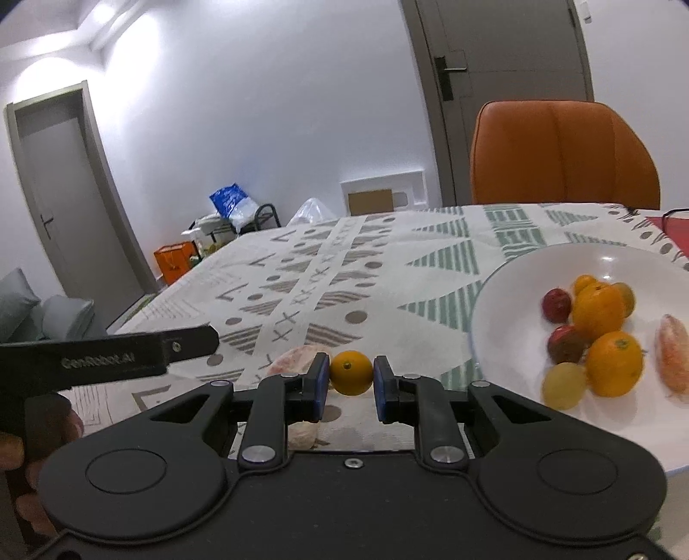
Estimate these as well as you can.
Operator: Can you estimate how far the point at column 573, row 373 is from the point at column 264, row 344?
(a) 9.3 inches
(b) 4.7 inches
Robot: a
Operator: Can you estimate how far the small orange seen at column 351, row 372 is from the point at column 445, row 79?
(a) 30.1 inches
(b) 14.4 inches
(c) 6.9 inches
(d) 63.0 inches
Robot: d
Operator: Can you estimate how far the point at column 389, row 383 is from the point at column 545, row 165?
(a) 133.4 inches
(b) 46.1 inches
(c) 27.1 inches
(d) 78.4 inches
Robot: c
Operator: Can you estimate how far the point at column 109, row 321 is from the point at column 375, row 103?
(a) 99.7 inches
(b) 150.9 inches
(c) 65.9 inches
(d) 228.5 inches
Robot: a
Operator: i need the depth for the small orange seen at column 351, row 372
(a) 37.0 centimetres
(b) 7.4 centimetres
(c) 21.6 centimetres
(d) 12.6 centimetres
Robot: d
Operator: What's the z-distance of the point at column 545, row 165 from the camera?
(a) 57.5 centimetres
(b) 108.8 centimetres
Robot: a
